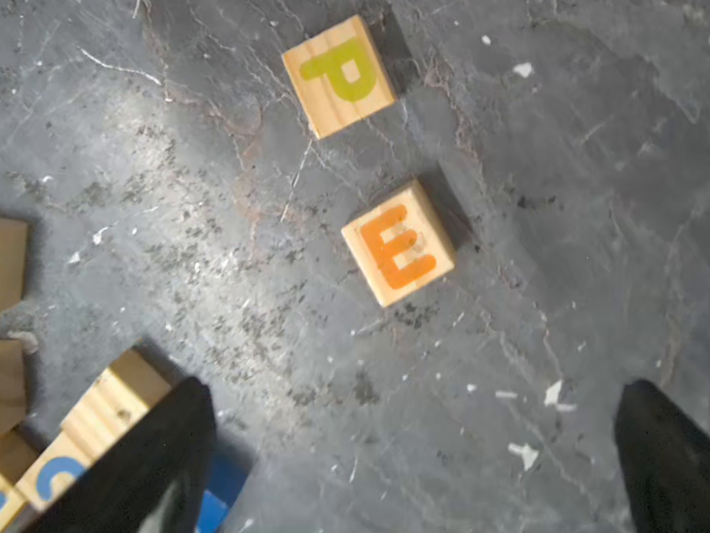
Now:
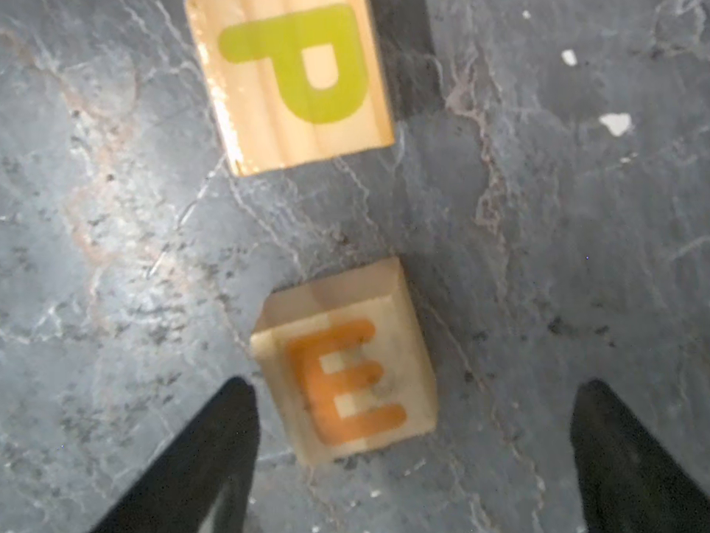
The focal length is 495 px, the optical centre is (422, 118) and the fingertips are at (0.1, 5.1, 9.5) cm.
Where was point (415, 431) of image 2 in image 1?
[443, 271]
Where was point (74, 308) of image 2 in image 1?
[243, 250]
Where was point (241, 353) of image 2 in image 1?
[339, 260]
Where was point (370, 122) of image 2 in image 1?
[380, 93]
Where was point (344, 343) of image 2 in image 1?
[392, 222]
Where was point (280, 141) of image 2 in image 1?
[337, 115]
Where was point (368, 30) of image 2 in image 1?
[370, 46]
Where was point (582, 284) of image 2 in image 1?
[531, 171]
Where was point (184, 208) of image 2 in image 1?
[294, 176]
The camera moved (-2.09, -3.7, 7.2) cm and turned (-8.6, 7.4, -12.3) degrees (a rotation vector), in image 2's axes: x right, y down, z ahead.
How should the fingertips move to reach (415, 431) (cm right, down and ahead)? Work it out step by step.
Match in image 1: (443, 271)
Lens distortion: small
With the camera's turn undone = (443, 271) rotated by (8.6, -7.4, 12.3) degrees = (355, 188)
Shift in y = 188 − 431 = -243 px
Pixels from centre = 188 − 118 = 70 px
Depth = (focal length × move down − pixels from centre × move ahead) / shift = (495 × (-3.7) − 70 × 7.2) / (-243) = (-1831.5 − 504) / (-243) = -2335.5 / (-243) = 9.6 cm
Right of the camera ≈ -0.1 cm
Down from the camera ≈ 5.7 cm
From the fingertips = (right, down, depth) − fingertips = (-0.1, 5.7, 9.6) − (0.1, 5.1, 9.5) = (-0.2, 0.6, 0.1) cm
Between the fingers? yes
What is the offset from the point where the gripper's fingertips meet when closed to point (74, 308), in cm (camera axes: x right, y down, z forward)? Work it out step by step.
Match in image 1: (243, 250)
Lens distortion: small
With the camera's turn undone = (243, 250) rotated by (8.6, -7.4, 12.3) degrees = (155, 130)
Shift in y = 130 − 308 = -178 px
Pixels from centre = 130 − 118 = 12 px
Depth = (focal length × move down − pixels from centre × move ahead) / shift = (495 × (-3.7) − 12 × 7.2) / (-178) = (-1831.5 − 86.4) / (-178) = -1917.9 / (-178) = 10.8 cm
Right of the camera ≈ -7.6 cm
Down from the camera ≈ 3.9 cm
From the fingertips = (right, down, depth) − fingertips = (-7.6, 3.9, 10.8) − (0.1, 5.1, 9.5) = (-7.7, -1.2, 1.3) cm
Between the fingers? no
